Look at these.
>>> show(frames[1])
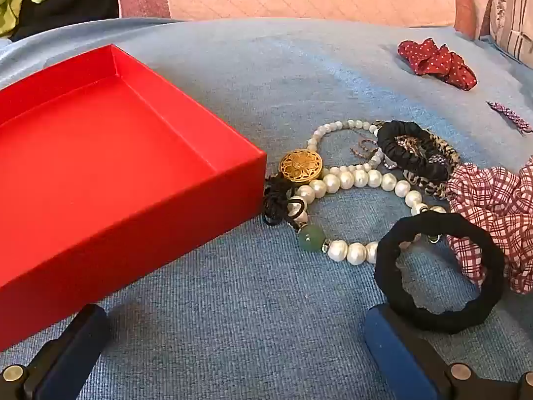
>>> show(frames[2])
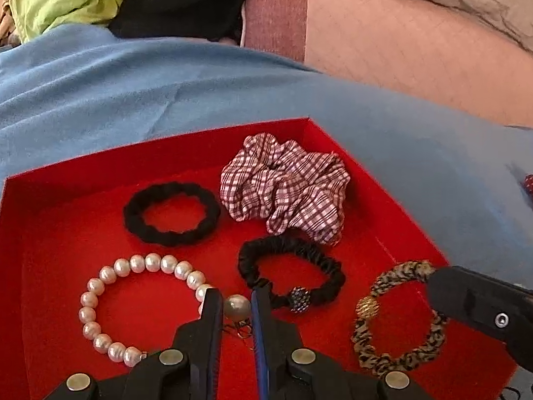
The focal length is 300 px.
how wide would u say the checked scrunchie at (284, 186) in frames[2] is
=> about 7.9 centimeters
